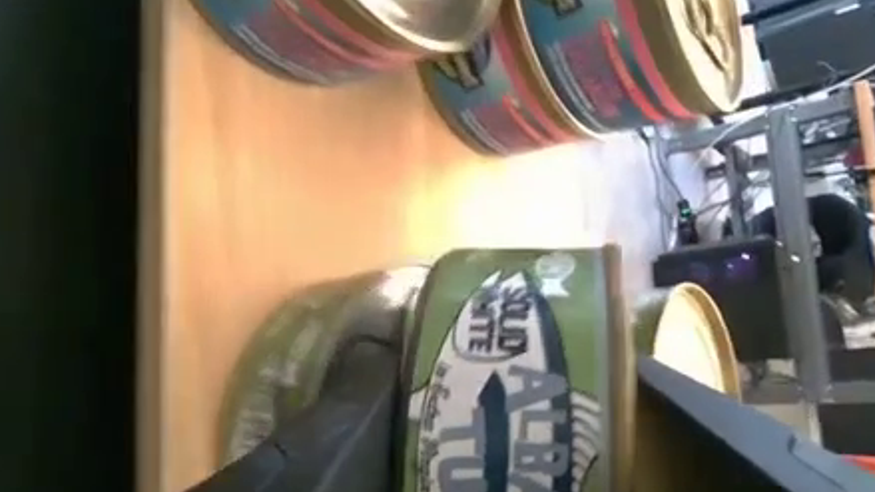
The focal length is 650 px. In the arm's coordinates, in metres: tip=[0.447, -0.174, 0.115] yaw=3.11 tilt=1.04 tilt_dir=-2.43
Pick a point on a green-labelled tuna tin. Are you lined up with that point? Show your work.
Green-labelled tuna tin: pixel (507, 431)
Where the gripper would land if it went straight down: (172, 408)
Offset right in the image ~ -0.019 m (as if seen from straight overhead; perspective puts the point's pixel right of the landing spot)
Offset up in the image ~ -0.008 m
Image right, in the arm's axes = (cos(yaw), sin(yaw)) = (cos(3.11), sin(3.11)) = (-1.000, 0.032)
Image up, in the arm's axes = (-sin(yaw), cos(yaw)) = (-0.032, -1.000)
Move = offset right * image right + offset up * image up = -0.019 * (-1.000, 0.032) + (-0.008) * (-0.032, -1.000) = (0.019, 0.007) m
New position = tip + move = (0.447, -0.174) + (0.019, 0.007) = (0.466, -0.167) m
Distance to move = sqrt(0.019**2 + 0.007**2) = 0.02025 m
Lined up (within 0.02 m)? 0.02025 >= 0.02, so no
